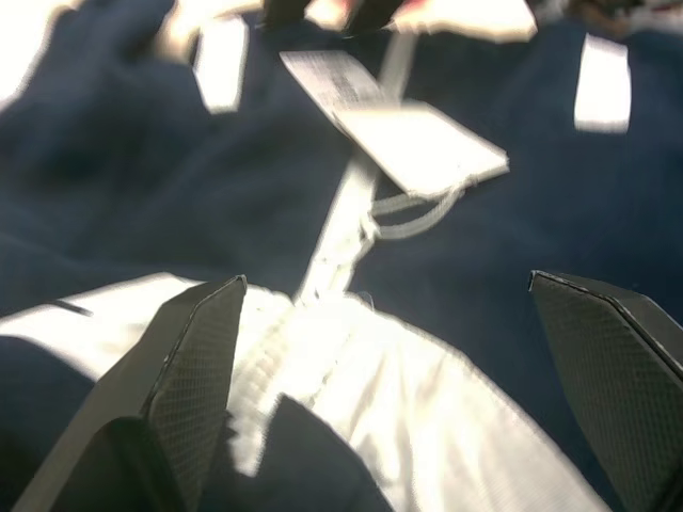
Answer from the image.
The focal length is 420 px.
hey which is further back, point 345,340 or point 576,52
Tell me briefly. Point 576,52 is more distant.
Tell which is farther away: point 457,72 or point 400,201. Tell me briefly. Point 457,72 is more distant.
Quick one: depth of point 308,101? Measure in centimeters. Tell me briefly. 20 cm or so.
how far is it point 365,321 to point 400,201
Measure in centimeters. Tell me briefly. Approximately 6 cm.
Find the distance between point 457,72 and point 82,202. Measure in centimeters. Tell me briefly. 19 cm
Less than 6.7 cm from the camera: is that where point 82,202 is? no
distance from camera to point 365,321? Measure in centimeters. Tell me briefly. That's 14 cm.
